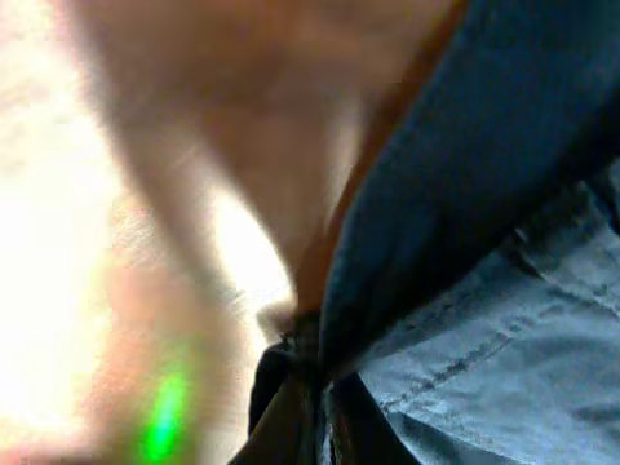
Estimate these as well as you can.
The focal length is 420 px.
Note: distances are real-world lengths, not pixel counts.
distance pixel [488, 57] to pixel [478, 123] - 0.4 inches
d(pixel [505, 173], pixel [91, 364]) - 4.2 inches
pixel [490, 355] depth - 4.1 inches
